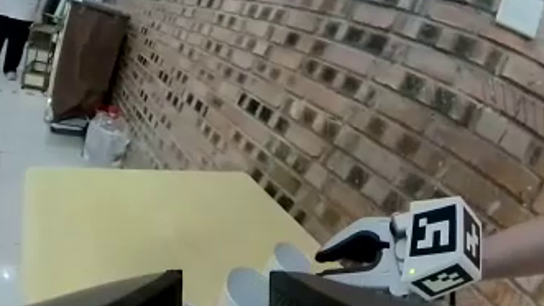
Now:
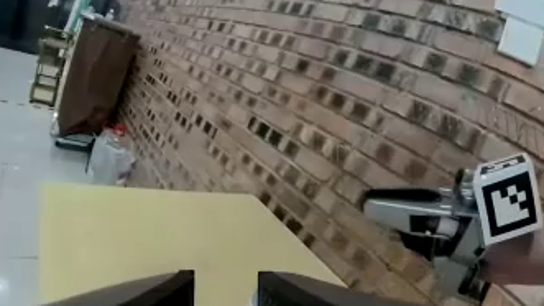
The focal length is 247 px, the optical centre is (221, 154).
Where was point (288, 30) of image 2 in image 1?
[277, 3]
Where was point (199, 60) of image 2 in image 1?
[189, 37]
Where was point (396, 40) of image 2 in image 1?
[388, 10]
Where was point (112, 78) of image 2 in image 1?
[104, 60]
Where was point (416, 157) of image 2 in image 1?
[409, 131]
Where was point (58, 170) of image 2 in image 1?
[53, 155]
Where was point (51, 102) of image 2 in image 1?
[44, 88]
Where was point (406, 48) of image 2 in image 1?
[399, 19]
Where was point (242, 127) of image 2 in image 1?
[232, 104]
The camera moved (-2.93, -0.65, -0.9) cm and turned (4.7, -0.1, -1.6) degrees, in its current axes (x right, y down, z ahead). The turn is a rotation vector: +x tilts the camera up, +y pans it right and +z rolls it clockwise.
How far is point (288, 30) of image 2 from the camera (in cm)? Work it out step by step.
Match in image 1: (277, 3)
Lens distortion: too large to triangulate
Depth by eye: about 77.6 cm
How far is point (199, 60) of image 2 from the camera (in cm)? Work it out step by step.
Match in image 1: (189, 37)
Lens distortion: too large to triangulate
Depth by eye: about 116.2 cm
